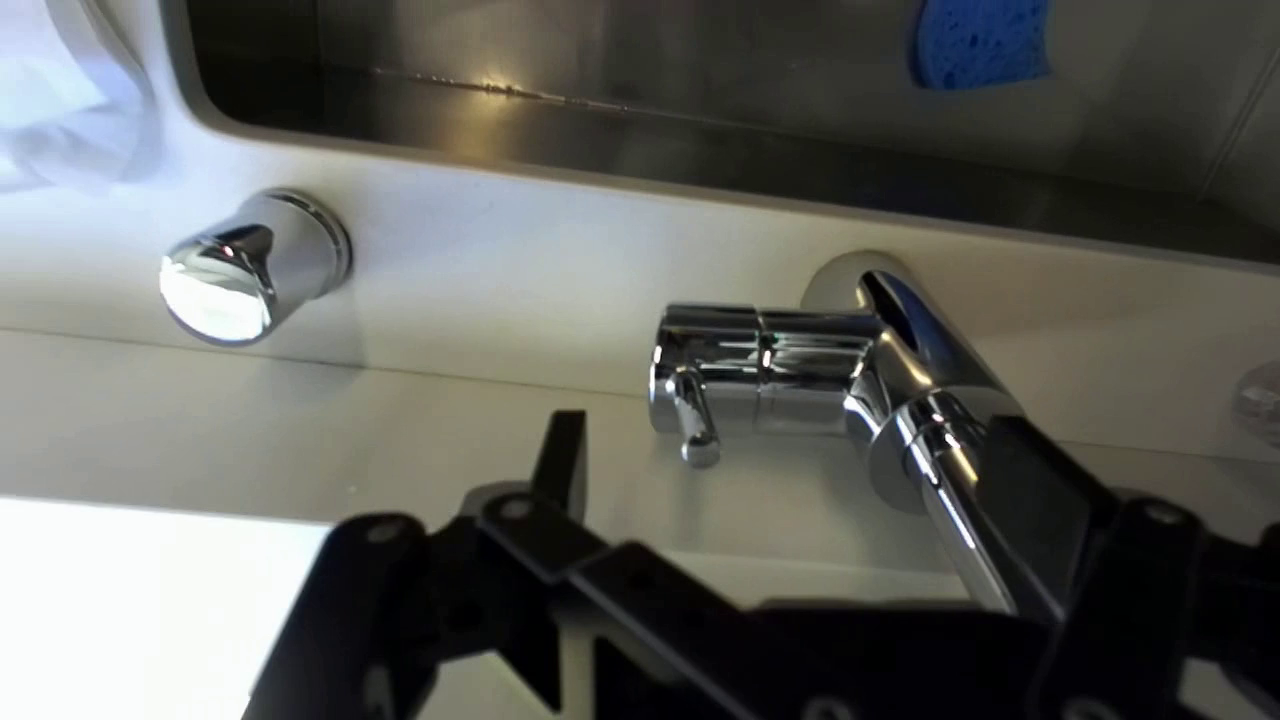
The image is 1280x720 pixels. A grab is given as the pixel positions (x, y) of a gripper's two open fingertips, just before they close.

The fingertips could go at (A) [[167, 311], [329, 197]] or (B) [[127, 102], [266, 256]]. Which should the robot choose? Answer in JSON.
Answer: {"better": "A", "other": "finger_hits_object"}

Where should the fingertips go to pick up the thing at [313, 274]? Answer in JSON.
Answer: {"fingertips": [[166, 207], [345, 317]]}

